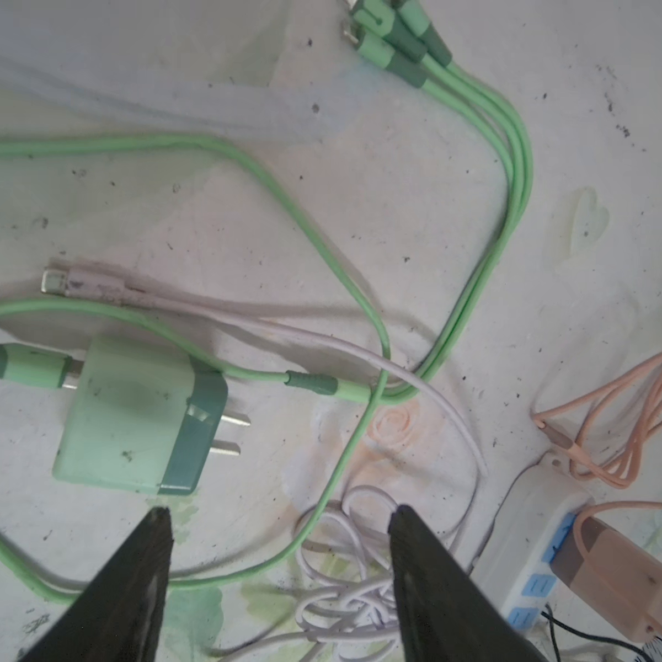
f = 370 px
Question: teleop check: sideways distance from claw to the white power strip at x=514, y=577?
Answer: 0.147 m to the right.

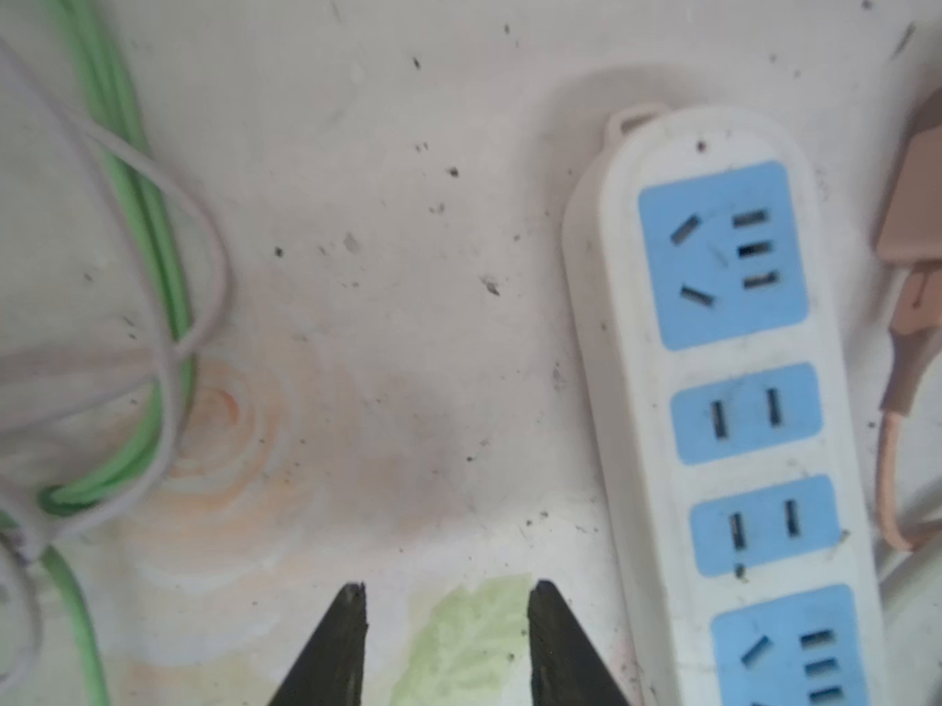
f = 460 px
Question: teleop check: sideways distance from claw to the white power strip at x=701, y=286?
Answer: 0.056 m to the right.

